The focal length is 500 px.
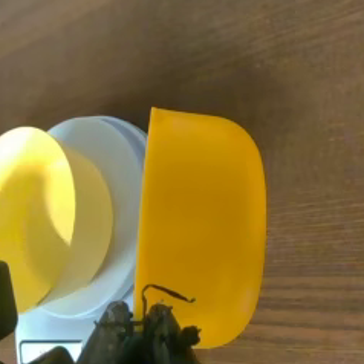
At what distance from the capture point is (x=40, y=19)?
467mm

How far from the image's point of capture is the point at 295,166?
0.993 feet

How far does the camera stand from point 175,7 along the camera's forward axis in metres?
0.373

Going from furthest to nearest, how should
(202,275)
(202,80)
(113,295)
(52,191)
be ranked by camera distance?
(202,80) > (113,295) > (52,191) > (202,275)

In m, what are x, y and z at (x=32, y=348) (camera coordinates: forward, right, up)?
(0.374, -0.112, -0.124)

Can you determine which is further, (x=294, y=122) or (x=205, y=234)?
(x=294, y=122)

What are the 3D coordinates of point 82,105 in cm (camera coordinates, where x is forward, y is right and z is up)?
(41.6, -8.6, 6.6)

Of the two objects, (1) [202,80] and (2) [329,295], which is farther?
(1) [202,80]

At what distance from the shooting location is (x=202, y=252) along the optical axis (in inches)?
4.33

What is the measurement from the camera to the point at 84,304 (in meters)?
0.332

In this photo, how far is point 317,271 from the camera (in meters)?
0.288

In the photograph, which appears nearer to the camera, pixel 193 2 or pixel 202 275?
pixel 202 275

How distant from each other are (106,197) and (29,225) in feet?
0.169

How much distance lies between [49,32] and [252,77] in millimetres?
227

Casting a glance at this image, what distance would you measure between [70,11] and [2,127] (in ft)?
0.431

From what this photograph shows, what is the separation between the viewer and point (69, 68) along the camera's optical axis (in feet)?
1.412

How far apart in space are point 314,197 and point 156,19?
0.617 feet

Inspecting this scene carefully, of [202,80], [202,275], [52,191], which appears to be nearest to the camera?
[202,275]

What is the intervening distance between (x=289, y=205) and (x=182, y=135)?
19.7 centimetres

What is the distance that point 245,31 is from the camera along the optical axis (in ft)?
1.099

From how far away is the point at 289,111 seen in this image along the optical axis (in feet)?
1.017

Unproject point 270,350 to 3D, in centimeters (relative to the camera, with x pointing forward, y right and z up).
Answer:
(29.6, 5.0, -9.6)

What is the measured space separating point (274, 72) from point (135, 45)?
126 millimetres
